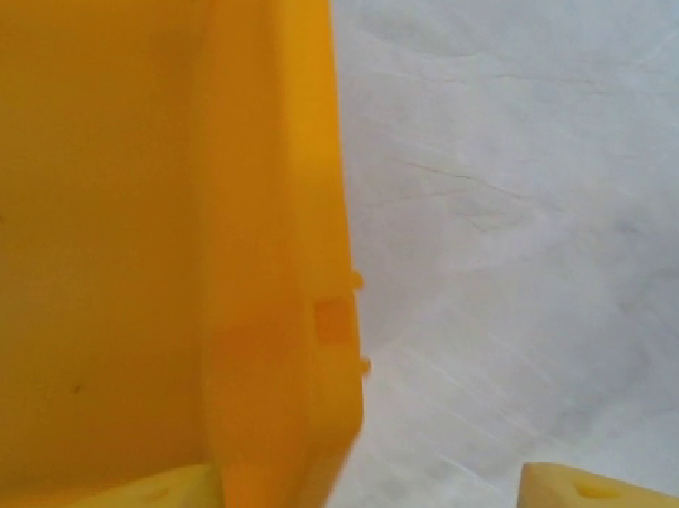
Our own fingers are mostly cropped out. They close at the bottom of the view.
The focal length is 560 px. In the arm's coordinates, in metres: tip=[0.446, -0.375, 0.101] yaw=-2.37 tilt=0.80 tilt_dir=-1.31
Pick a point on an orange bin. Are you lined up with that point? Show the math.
Orange bin: at (136, 285)
Where the gripper would land if lowered straight down: (253, 460)
Error right in the image ~ -0.033 m
Error up in the image ~ 0.046 m
Image right, in the arm's axes = (cos(yaw), sin(yaw)) = (cos(-2.37), sin(-2.37)) = (-0.717, -0.697)
Image up, in the arm's axes = (-sin(yaw), cos(yaw)) = (0.697, -0.717)
Move = error right * image right + error up * image up = -0.033 * (-0.717, -0.697) + 0.046 * (0.697, -0.717) = (0.056, -0.010) m
New position = tip + move = (0.446, -0.375) + (0.056, -0.010) = (0.502, -0.385) m
Length of the move = sqrt(0.056**2 + (-0.010)**2) = 0.057 m
Lined up (within 0.02 m)? 0.057 >= 0.02, so no
